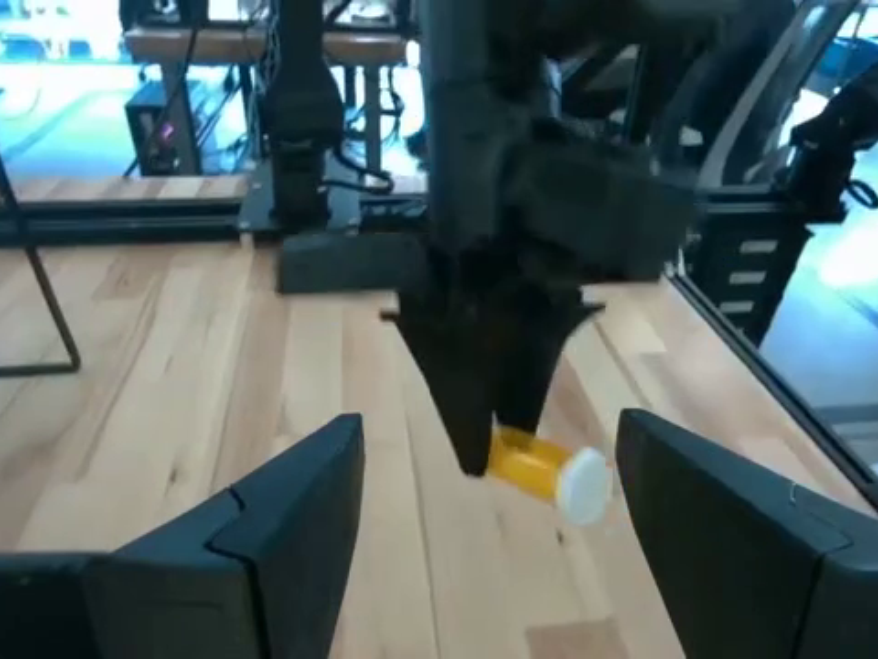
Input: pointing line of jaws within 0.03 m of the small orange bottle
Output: no
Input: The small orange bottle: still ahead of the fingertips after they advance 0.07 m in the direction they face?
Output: yes
